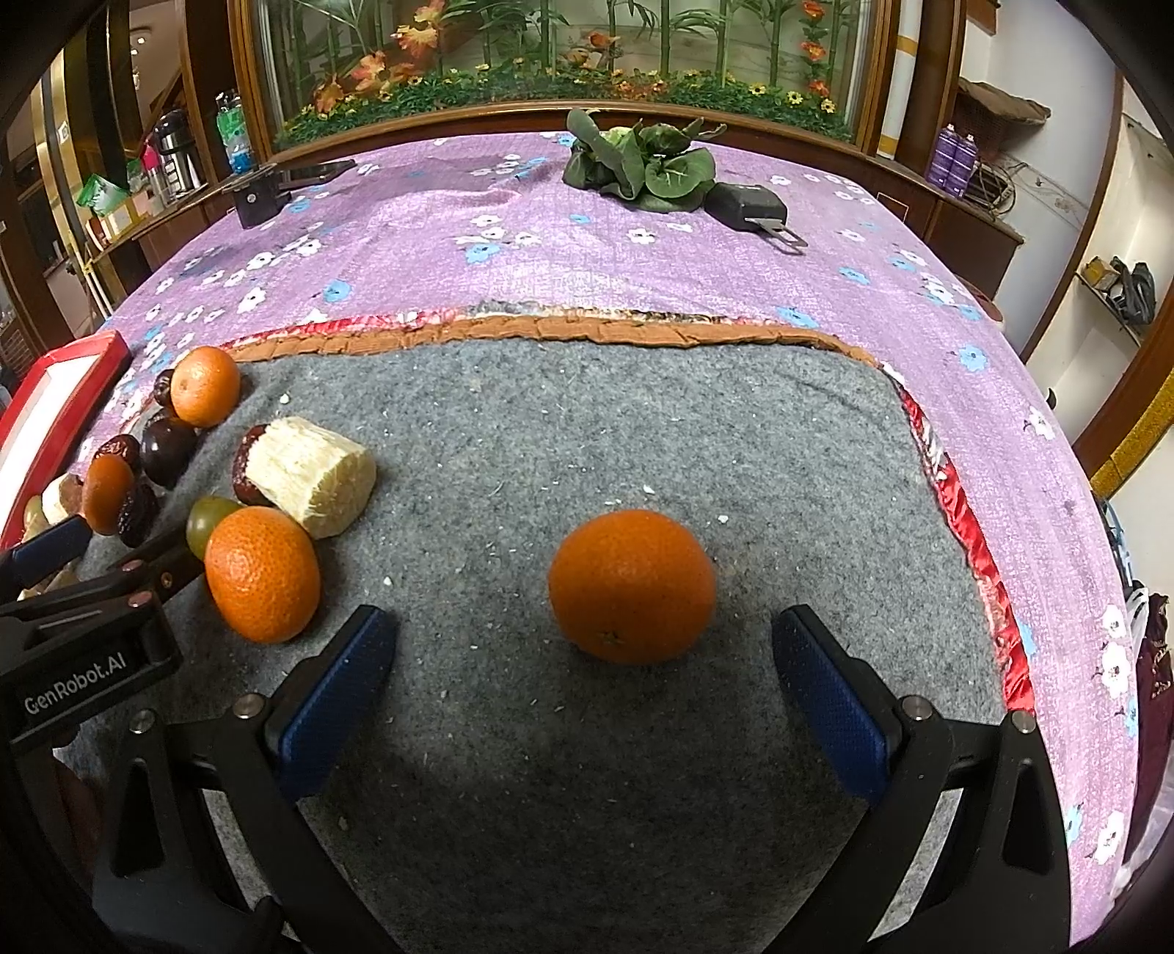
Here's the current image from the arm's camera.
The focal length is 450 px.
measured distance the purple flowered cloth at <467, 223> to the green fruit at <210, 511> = 0.249 metres
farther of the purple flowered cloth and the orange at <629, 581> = The purple flowered cloth
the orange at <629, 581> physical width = 0.035 metres
